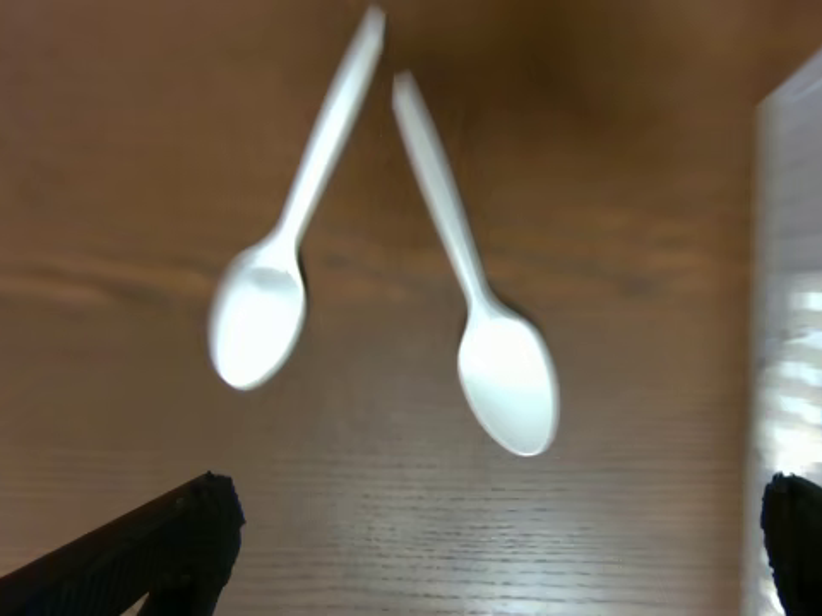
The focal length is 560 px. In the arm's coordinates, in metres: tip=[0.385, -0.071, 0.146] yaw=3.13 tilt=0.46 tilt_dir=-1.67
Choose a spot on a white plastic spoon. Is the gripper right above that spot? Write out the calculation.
White plastic spoon: pixel (504, 361)
Where the gripper would land: (477, 384)
Gap right in the picture ≈ 0.012 m
Gap up in the picture ≈ 0.010 m
Picture right, in the arm's axes = (cos(yaw), sin(yaw)) = (cos(3.13), sin(3.13)) = (-1.000, 0.012)
Picture up, in the arm's axes = (-sin(yaw), cos(yaw)) = (-0.012, -1.000)
Move = gap right × picture right + gap up × picture up = 0.012 × (-1.000, 0.012) + 0.010 × (-0.012, -1.000) = (-0.012, -0.010) m
New position = tip + move = (0.385, -0.071) + (-0.012, -0.010) = (0.373, -0.081) m
Length of the move = √((-0.012)² + (-0.010)²) = 0.016 m
Lined up (within 0.02 m)? 0.016 < 0.02, so yes
